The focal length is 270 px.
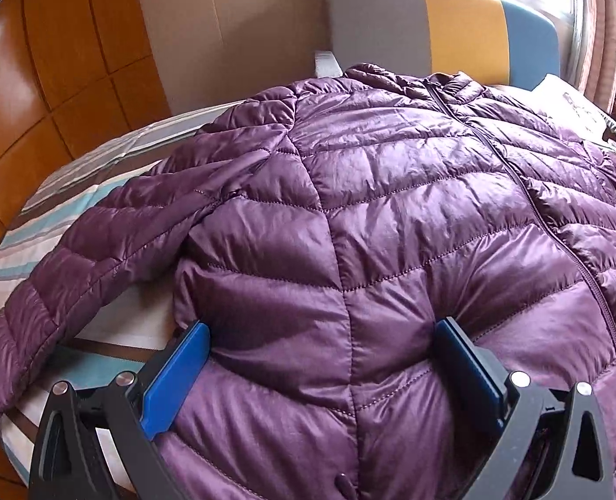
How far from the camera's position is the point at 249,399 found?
0.087m

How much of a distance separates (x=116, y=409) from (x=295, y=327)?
0.232 feet

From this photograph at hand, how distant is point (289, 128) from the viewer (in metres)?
0.200

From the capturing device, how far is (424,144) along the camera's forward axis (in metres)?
0.173

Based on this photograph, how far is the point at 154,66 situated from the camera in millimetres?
1055

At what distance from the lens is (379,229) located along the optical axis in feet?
0.413

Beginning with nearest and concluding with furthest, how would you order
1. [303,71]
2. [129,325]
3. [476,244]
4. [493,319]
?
[493,319] → [476,244] → [129,325] → [303,71]

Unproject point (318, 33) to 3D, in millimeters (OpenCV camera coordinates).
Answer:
(38, -997, 955)

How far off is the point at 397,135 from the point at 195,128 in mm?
265

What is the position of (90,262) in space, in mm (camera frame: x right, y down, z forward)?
(-151, 9, 143)

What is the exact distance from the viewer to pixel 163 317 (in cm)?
13.5

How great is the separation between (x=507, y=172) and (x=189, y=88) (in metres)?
1.561

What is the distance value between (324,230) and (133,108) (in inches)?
54.34

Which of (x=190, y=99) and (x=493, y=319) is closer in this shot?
(x=493, y=319)

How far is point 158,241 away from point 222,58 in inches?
54.55

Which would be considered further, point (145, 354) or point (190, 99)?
point (190, 99)

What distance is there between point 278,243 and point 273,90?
206mm

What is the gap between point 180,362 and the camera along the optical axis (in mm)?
84

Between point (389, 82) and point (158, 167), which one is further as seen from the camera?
point (389, 82)

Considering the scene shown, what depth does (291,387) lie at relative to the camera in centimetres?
8.8

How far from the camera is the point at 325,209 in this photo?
0.138m

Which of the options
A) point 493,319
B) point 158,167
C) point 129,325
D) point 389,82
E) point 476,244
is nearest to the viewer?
point 493,319

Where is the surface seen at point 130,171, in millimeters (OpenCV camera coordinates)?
(-226, -98, 280)
